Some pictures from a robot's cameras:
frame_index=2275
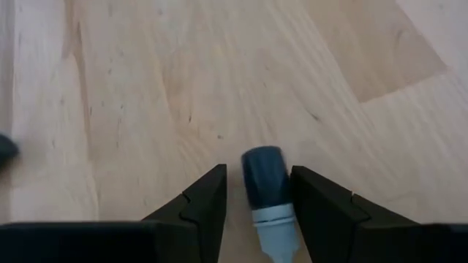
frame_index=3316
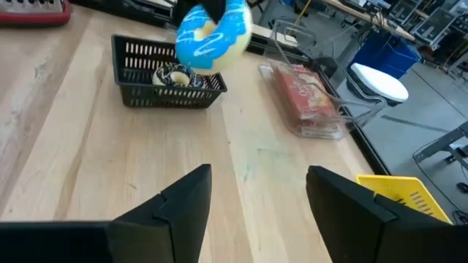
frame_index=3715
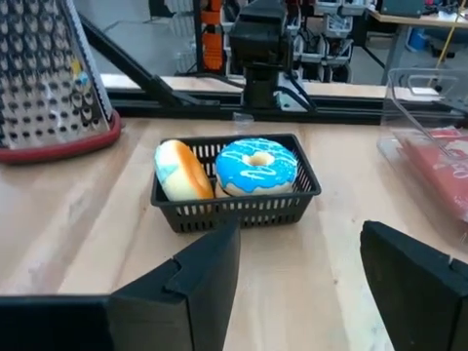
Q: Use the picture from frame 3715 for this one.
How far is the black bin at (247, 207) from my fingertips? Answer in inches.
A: ~7.2 inches
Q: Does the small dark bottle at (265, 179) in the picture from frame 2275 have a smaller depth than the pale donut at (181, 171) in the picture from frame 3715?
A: yes
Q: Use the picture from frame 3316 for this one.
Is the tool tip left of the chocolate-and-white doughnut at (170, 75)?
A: no
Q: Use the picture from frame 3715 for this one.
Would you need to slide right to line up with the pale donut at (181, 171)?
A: no
